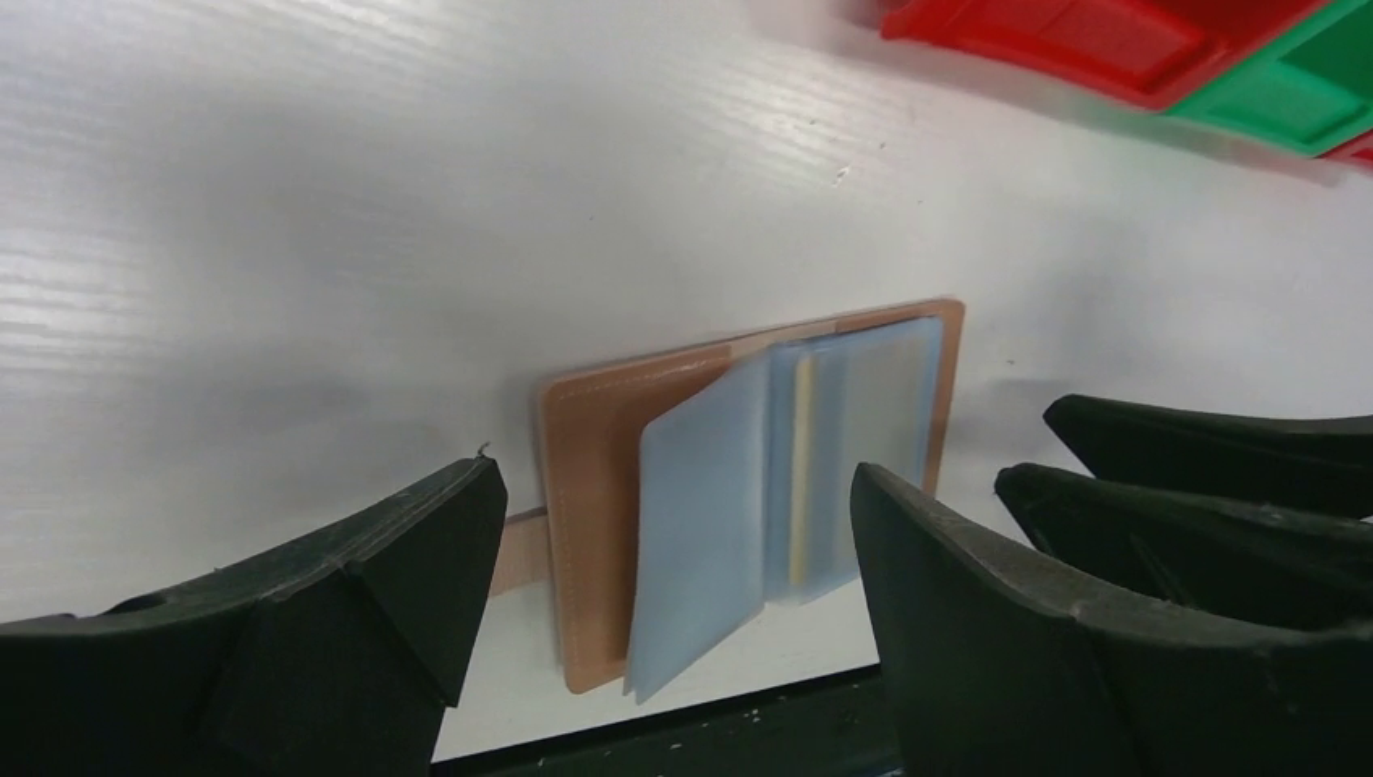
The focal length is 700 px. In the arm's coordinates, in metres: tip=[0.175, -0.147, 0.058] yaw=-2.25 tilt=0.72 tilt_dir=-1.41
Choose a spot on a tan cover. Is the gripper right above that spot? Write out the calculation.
Tan cover: at (598, 405)
Spot straight below the gripper: (589, 400)
Offset right in the image ≈ 0.002 m
Offset up in the image ≈ -0.002 m
Image right, in the arm's axes = (cos(yaw), sin(yaw)) = (cos(-2.25), sin(-2.25)) = (-0.628, -0.778)
Image up, in the arm's axes = (-sin(yaw), cos(yaw)) = (0.778, -0.628)
Move = offset right × image right + offset up × image up = 0.002 × (-0.628, -0.778) + (-0.002) × (0.778, -0.628) = (-0.003, 0.000) m
Target = tip + move = (0.175, -0.147) + (-0.003, 0.000) = (0.172, -0.147) m
Distance to move = √((-0.003)² + 0.000²) = 0.003 m
Lined up (within 0.02 m)? 0.003 < 0.02, so yes
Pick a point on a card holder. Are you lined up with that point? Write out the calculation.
Card holder: at (821, 405)
Spot straight below the gripper: (589, 400)
Offset right in the image ≈ 0.076 m
Offset up in the image ≈ -0.016 m
Image right, in the arm's axes = (cos(yaw), sin(yaw)) = (cos(-2.25), sin(-2.25)) = (-0.628, -0.778)
Image up, in the arm's axes = (-sin(yaw), cos(yaw)) = (0.778, -0.628)
Move = offset right × image right + offset up × image up = 0.076 × (-0.628, -0.778) + (-0.016) × (0.778, -0.628) = (-0.060, -0.049) m
Target = tip + move = (0.175, -0.147) + (-0.060, -0.049) = (0.115, -0.196) m
Distance to move = √((-0.060)² + (-0.049)²) = 0.077 m
Lined up (within 0.02 m)? 0.077 ≥ 0.02, so no
